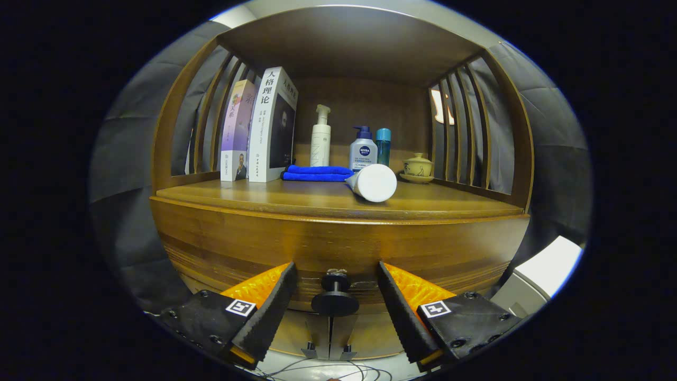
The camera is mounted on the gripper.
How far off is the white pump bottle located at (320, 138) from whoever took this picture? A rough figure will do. 366 mm.
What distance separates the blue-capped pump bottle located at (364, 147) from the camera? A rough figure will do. 357 mm.
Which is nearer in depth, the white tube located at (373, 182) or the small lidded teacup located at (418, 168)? The white tube.
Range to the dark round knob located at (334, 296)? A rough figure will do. 102 mm.
